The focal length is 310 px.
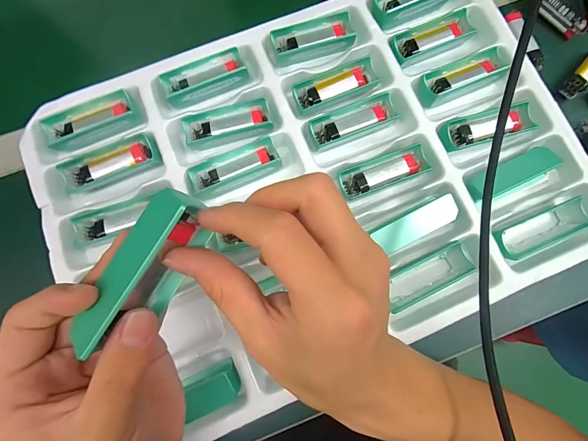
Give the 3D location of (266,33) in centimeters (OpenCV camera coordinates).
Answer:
(-2.5, -18.1, 29.6)

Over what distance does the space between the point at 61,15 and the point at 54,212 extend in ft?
2.032

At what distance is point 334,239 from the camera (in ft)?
0.441

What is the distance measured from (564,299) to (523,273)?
0.069m

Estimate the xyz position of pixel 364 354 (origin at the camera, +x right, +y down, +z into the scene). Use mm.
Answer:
(29, 54, 128)

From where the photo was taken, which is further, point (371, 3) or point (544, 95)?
point (371, 3)

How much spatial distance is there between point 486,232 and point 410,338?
0.103 metres

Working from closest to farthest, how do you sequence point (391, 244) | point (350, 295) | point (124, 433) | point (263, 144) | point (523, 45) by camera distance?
point (350, 295) → point (124, 433) → point (523, 45) → point (391, 244) → point (263, 144)

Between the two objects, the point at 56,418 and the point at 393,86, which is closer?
the point at 56,418

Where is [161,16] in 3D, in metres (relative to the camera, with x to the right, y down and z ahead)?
(-0.352, -0.550, 0.841)

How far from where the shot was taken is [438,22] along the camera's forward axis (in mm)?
285

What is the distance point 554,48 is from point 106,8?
887mm

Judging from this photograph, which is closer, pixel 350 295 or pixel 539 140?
pixel 350 295

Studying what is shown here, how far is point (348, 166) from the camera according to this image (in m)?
0.273

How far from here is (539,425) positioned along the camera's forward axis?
209 millimetres

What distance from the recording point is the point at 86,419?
0.147 metres

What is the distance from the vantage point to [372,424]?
0.163 meters

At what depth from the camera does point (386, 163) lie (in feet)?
0.900

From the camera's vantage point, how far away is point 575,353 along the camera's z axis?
0.692m

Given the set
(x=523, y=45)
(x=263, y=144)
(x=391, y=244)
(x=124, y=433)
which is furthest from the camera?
(x=263, y=144)

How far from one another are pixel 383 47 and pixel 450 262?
8.23 inches

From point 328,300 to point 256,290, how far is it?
1.67 inches

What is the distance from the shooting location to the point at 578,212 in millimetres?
255
